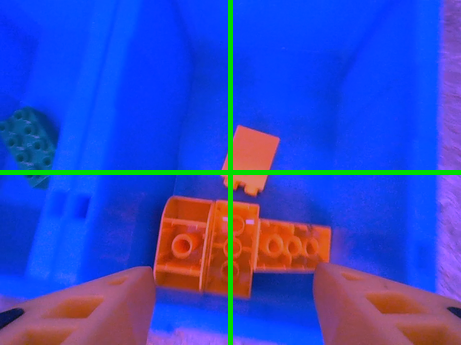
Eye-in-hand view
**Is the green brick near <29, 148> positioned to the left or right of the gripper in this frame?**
Left.

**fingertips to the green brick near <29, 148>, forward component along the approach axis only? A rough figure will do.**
Approx. 14 cm.

